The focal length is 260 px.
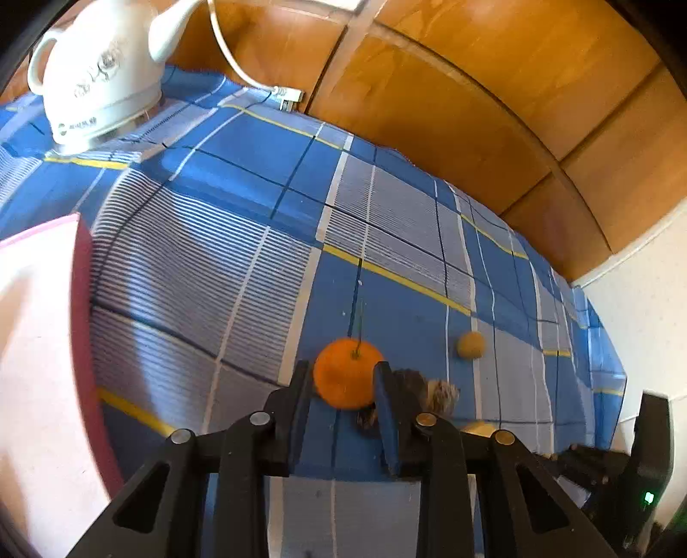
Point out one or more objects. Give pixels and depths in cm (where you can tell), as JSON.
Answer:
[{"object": "pink-edged board", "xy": [39, 344]}, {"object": "white kettle", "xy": [99, 73]}, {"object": "orange", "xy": [348, 374], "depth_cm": 13.4}]

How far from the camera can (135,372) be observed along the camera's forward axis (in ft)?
0.323

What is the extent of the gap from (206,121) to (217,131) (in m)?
0.034

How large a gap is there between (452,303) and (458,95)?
286 millimetres

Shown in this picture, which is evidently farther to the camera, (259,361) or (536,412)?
(536,412)

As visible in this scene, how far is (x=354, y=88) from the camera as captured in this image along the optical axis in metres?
0.272

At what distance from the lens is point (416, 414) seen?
0.267 ft

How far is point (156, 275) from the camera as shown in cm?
12.5

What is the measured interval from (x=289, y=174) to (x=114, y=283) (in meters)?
0.174

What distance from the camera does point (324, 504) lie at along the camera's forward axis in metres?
0.120

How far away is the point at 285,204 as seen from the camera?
0.203m

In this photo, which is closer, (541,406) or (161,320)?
(161,320)

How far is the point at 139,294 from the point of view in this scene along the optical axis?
11.3cm

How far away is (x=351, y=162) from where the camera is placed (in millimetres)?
273

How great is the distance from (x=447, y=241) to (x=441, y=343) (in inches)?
5.09

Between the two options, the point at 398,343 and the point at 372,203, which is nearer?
the point at 398,343

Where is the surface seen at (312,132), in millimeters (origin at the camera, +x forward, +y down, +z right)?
(272, -201, -35)

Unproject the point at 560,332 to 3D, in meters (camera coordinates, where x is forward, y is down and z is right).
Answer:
(0.308, 0.053, 0.347)
